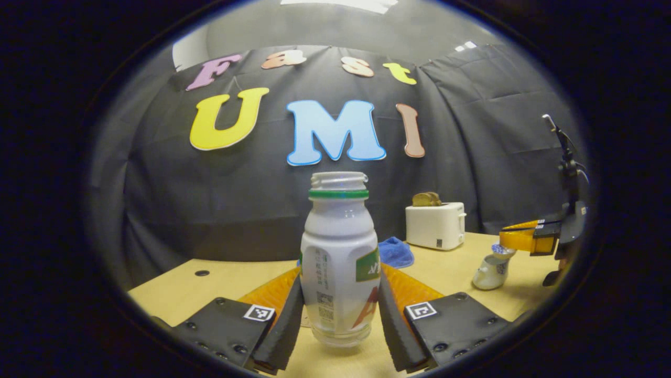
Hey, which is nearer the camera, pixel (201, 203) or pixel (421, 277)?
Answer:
Pixel (421, 277), I think.
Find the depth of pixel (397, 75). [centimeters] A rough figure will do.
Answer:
I'd estimate 67 cm.
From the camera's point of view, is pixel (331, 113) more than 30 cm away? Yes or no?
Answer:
Yes
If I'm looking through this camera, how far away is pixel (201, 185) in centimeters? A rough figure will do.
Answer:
It's about 43 cm away.
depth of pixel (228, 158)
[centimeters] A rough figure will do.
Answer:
Around 46 cm.
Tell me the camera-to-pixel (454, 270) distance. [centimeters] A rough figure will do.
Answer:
That's 27 cm.
